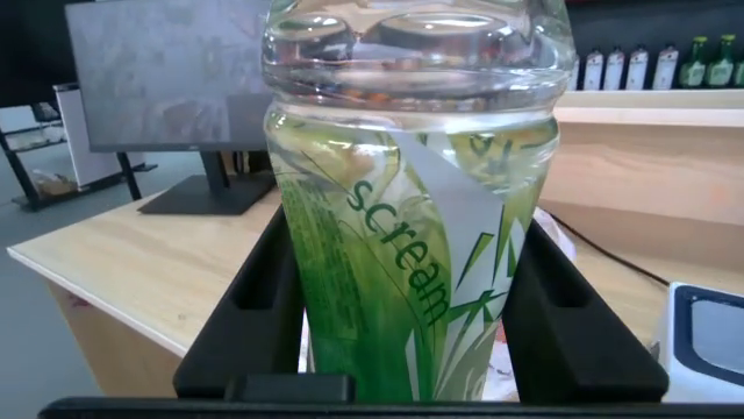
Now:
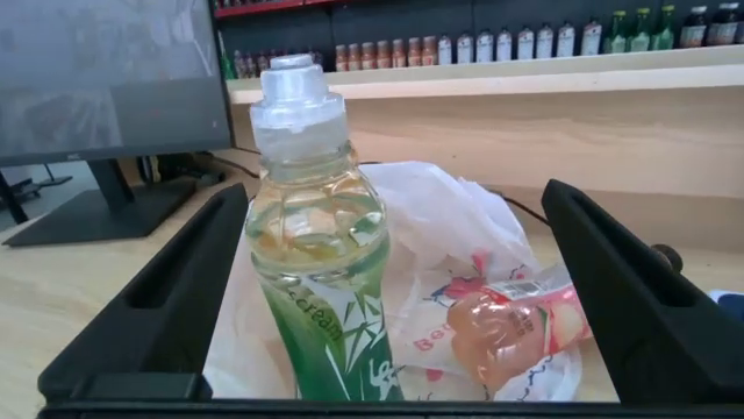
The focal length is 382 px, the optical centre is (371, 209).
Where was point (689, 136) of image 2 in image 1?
[721, 168]
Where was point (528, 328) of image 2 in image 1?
hidden
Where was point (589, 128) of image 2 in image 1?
[625, 155]
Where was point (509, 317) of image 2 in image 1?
hidden
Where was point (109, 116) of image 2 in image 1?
[223, 118]
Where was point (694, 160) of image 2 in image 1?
[725, 190]
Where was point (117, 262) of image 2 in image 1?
[221, 231]
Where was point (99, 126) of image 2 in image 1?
[215, 125]
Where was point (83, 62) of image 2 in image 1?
[209, 76]
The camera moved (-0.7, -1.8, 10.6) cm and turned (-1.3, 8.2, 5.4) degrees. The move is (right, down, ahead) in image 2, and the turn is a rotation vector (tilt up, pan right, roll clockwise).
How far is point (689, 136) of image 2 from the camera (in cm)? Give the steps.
Same point in image 1: (721, 168)
Lens distortion: small
With the camera's turn undone = (721, 168) rotated by (1.3, -8.2, -5.4) degrees = (628, 137)
Shift in x = 628 - 689 = -61 px
Pixels from centre = 628 - 371 = 257 px
Depth = (focal length · move right - pixels from centre · move ahead) / shift = (382 · (-0.7) - 257 · 10.6) / (-61) = (-267.4 - 2724.2) / (-61) = -2991.6 / (-61) = 49.0 cm
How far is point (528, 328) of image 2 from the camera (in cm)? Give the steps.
Same point in image 1: hidden, so can't triangulate
Depth by eye ≈ 26.6 cm
